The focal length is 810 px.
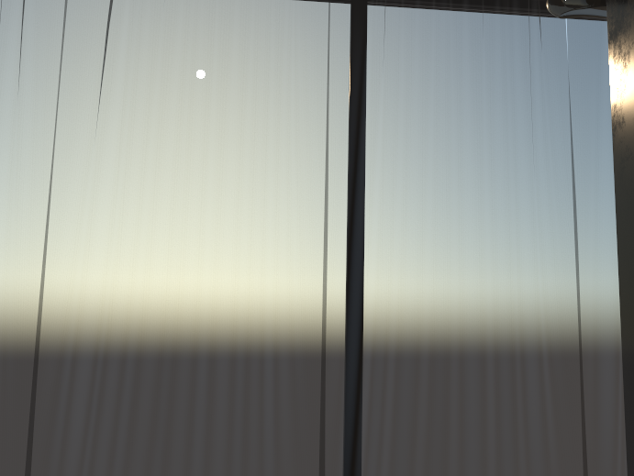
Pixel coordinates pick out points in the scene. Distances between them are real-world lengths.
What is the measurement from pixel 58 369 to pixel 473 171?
1852 mm

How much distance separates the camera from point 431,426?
10.9ft

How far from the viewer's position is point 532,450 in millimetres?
3315

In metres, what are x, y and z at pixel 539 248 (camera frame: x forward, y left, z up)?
(3.46, -0.98, -0.05)

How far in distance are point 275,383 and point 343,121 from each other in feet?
3.72

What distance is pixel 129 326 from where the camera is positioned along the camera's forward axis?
3400 mm

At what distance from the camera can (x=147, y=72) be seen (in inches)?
140

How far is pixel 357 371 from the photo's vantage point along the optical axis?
3.30 metres

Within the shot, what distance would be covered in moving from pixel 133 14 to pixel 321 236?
1.25 m

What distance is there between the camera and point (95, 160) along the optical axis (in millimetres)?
3399

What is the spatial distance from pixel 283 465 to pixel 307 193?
1.10m

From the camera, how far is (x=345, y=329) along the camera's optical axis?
11.2 ft

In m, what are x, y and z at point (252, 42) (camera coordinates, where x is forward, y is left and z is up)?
(3.54, 0.27, 0.84)

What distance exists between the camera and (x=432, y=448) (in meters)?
3.32

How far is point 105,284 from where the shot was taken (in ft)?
11.2

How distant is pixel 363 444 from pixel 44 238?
1.51 m

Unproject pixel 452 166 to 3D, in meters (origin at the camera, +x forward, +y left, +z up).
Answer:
(3.48, -0.59, 0.31)

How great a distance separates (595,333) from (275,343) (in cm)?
138
